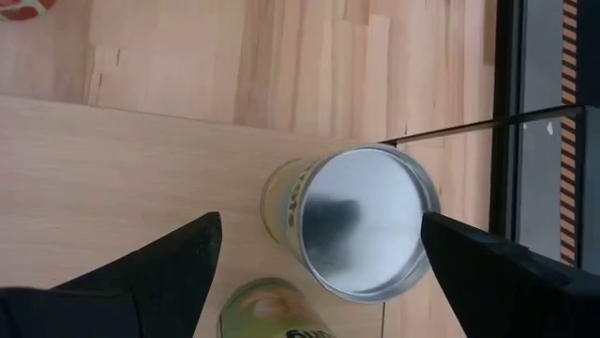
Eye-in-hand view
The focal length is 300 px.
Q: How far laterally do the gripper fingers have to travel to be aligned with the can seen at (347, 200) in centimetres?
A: right: 1.1cm
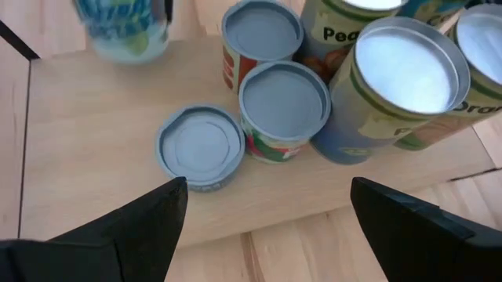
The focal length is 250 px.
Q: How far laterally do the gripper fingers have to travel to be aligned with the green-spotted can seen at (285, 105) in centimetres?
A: right: 1.5cm
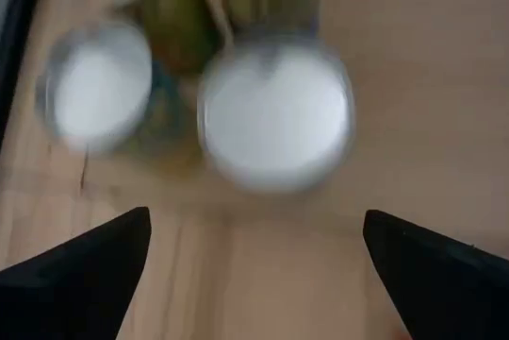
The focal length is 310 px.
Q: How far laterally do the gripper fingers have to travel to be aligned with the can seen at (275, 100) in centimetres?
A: right: 0.7cm
